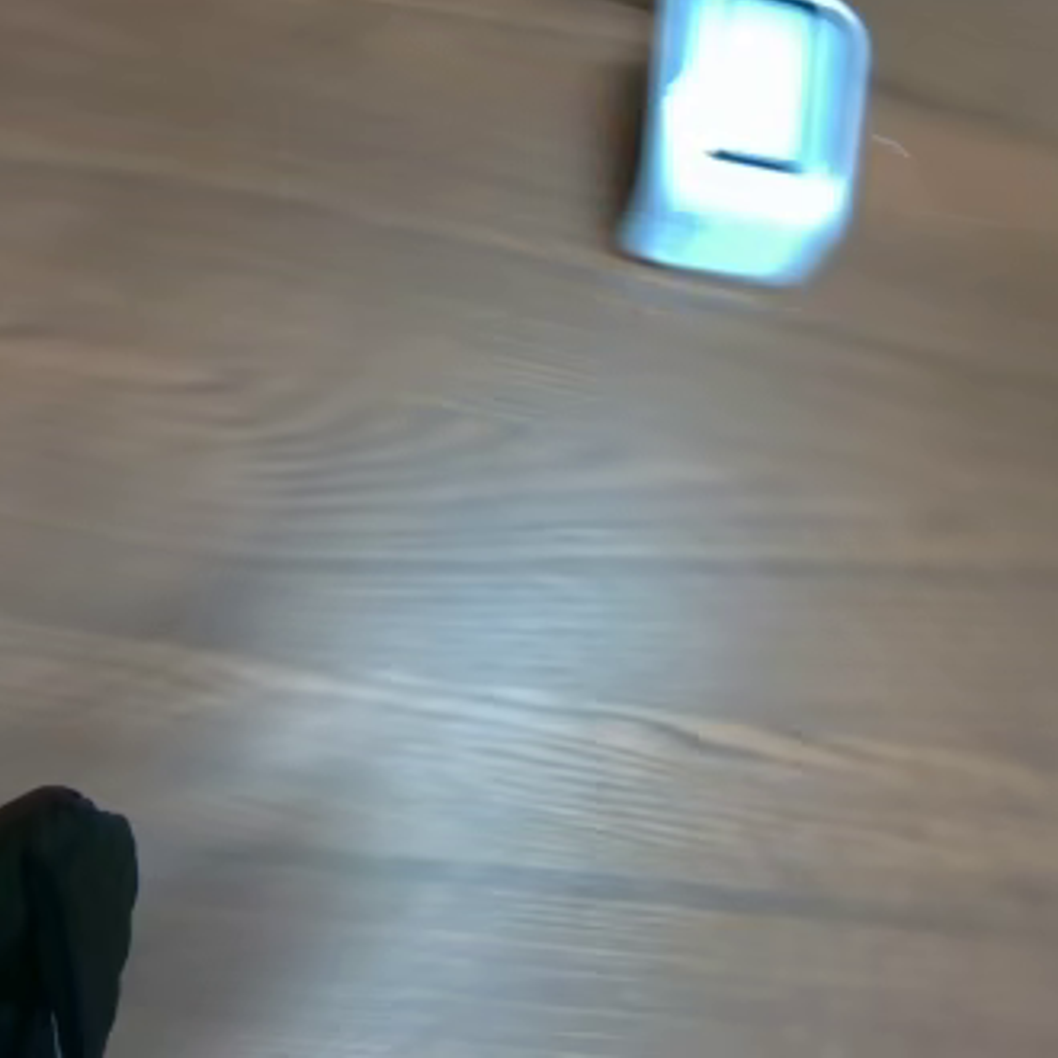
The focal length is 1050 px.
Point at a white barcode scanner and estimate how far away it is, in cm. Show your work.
Pixel: (758, 84)
Edge pixels: (648, 105), (860, 141)
Size in pixels = √((860 − 648)² + (141 − 105)²) = 215 px
Physical size ≈ 10.5 cm
Depth = focal length × physical size / size in pixels = 1050 × 10.5 / 215 = 51.3 cm
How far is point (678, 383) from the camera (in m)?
0.519
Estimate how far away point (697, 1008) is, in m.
0.444
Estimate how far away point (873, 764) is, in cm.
49.7
